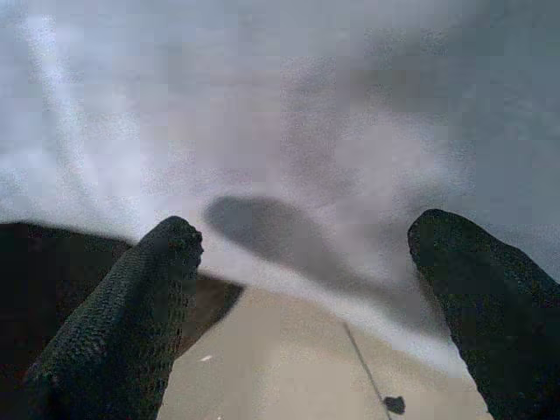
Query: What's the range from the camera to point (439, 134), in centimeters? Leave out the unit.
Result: 8.9
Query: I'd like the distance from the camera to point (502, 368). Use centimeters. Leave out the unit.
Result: 6.6
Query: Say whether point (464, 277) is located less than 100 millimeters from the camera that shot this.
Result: Yes.
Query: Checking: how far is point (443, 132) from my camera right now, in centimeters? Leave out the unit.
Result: 8.9
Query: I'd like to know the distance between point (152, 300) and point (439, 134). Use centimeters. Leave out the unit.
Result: 7.7
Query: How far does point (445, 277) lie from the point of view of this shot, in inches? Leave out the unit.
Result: 3.4
